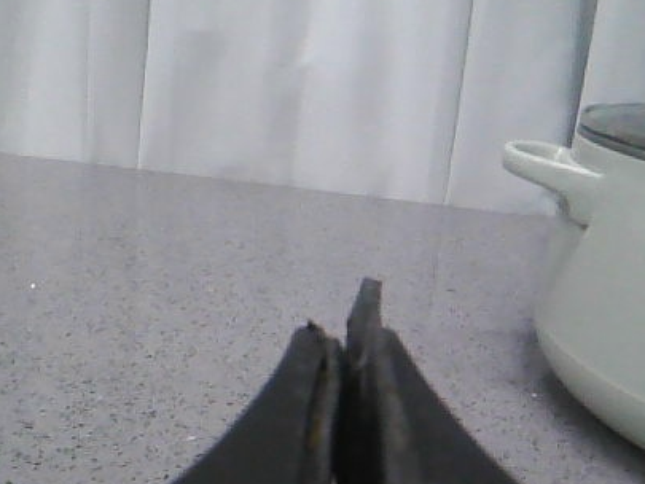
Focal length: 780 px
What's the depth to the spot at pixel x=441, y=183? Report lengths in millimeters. 785 mm, roughly.
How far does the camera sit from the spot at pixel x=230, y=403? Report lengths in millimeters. The spot at pixel x=230, y=403 sits about 365 mm away.
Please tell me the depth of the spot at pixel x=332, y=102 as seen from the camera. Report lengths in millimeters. Its depth is about 772 mm.
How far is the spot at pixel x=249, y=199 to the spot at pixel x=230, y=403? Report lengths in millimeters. 388 mm or so.
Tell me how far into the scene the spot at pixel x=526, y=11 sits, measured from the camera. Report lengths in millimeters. Approximately 725 mm.
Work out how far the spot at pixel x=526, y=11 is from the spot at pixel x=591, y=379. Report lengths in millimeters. Looks like 477 mm.
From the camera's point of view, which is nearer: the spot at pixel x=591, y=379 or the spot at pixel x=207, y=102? Closer: the spot at pixel x=591, y=379
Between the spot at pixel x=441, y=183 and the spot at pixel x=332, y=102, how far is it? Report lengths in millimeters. It's about 138 mm.
